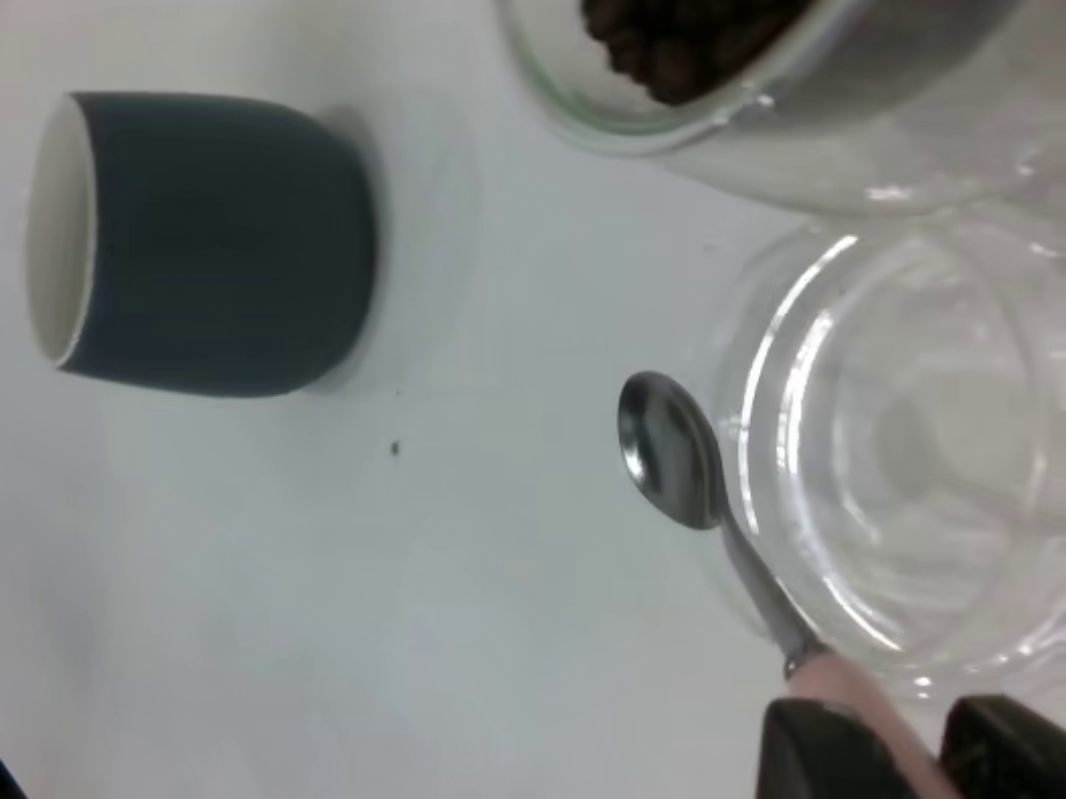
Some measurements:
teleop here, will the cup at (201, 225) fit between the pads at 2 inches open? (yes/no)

No.

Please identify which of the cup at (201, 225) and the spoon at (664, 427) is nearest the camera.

The spoon is nearer.

